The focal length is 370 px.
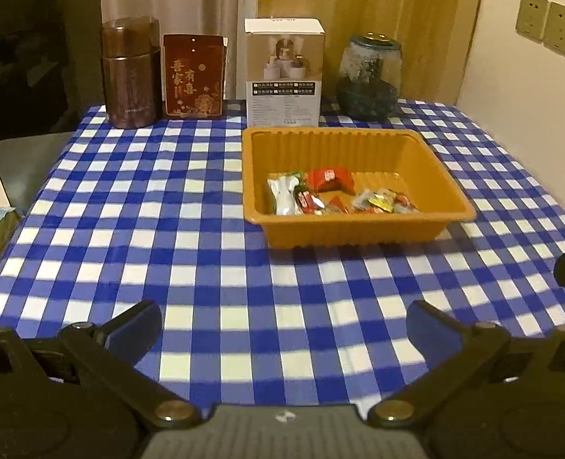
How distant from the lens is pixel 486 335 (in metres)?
0.084

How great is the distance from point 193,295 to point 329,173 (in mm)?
256

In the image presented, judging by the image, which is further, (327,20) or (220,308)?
(327,20)

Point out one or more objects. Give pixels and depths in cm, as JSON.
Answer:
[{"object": "white box", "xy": [285, 73], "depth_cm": 60.1}, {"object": "white pouch", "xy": [282, 195], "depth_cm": 48.0}, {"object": "orange tray", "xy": [360, 231], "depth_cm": 42.4}]

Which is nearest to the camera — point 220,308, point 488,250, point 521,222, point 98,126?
point 220,308

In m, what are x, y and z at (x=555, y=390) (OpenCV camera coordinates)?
(0.055, 0.033, 0.055)

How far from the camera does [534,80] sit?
1.851 ft

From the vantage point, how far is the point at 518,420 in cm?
5.1

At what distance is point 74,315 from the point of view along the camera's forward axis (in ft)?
1.101

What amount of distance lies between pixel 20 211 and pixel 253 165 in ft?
2.851

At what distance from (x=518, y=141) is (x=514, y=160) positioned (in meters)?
0.043

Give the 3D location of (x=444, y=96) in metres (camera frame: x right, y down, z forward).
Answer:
(0.401, -0.325, 0.827)

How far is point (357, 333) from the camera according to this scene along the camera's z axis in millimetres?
356

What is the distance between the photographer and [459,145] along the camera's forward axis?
2.215ft

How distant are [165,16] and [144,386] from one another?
1.622 m

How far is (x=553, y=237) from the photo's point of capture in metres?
0.480

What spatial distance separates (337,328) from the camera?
36.1 centimetres

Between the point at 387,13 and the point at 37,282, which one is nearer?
the point at 37,282
